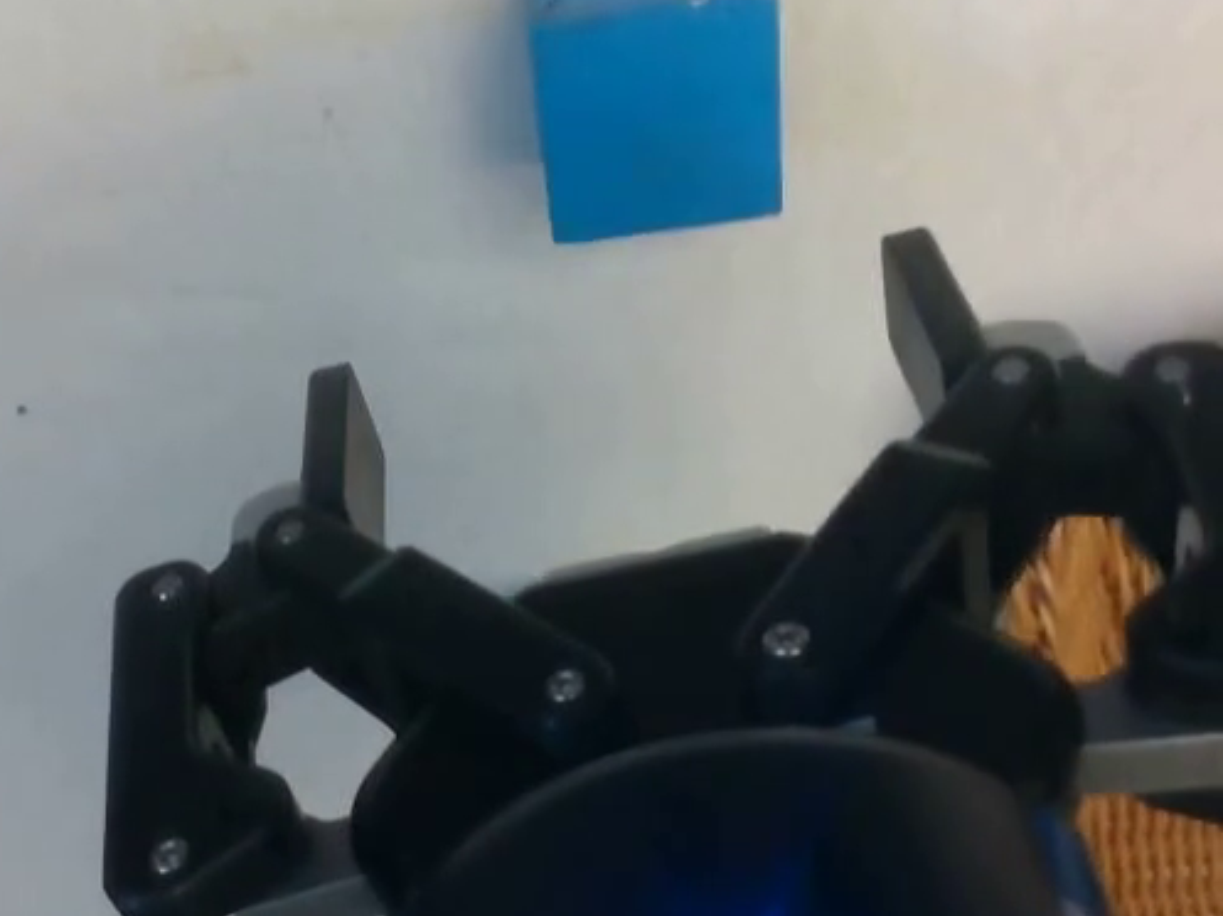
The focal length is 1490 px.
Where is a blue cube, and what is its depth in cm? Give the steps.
Location: (658, 80)
Edge pixels: (535, 99), (782, 66)
Apparent size = √((782 − 535)² + (99 − 66)²) = 249 px
Real size ≈ 5.0 cm
Depth = focal length × real size ÷ apparent size = 1490 × 5.0 ÷ 249 = 29.9 cm
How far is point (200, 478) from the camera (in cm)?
43.0
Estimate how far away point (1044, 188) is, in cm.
36.8
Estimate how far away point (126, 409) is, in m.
0.418
